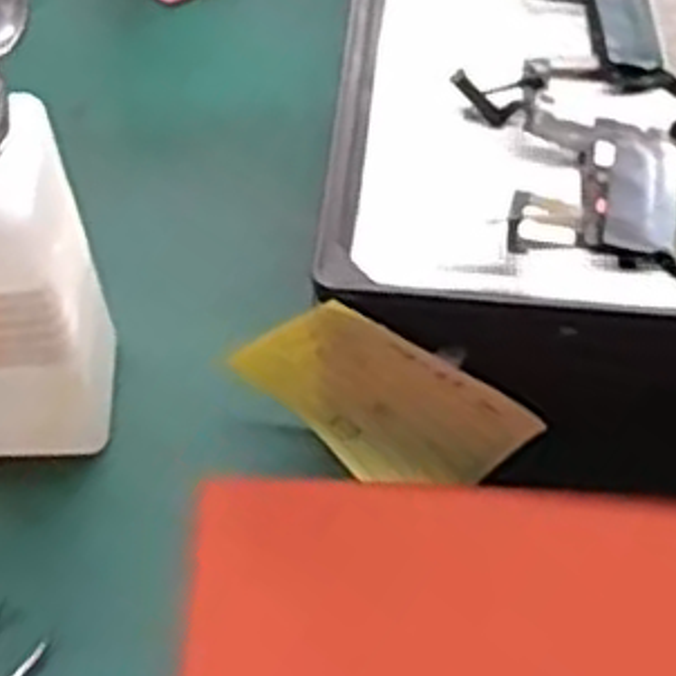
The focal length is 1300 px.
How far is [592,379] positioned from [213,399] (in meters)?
0.140

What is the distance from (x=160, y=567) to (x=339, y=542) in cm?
6.3

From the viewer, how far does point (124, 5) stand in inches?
23.89

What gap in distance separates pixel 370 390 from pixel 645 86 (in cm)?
15.2

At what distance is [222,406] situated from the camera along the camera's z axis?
0.487m

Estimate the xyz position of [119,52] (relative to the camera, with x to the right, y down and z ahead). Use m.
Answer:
(-0.101, -0.133, 0.593)

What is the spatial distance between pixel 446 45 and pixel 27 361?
0.201 metres

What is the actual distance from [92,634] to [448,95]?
23.2cm

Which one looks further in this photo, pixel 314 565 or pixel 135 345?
pixel 135 345

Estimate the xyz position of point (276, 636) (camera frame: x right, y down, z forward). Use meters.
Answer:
(-0.021, 0.099, 0.433)

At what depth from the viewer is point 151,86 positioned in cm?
58.8

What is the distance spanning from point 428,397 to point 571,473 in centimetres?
5.8

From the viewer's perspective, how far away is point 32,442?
463mm

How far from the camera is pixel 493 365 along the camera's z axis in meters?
0.442

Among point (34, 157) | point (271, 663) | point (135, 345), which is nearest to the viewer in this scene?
point (34, 157)

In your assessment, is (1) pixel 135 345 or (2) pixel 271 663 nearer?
(2) pixel 271 663

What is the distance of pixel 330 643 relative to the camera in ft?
1.412

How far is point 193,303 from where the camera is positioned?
517 millimetres

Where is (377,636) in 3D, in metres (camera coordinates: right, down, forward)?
(0.012, 0.098, 0.431)

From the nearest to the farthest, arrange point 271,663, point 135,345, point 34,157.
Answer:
point 34,157
point 271,663
point 135,345

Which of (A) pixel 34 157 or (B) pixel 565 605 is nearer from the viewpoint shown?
(A) pixel 34 157

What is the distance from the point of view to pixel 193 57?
596 millimetres

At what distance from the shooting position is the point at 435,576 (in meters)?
0.444
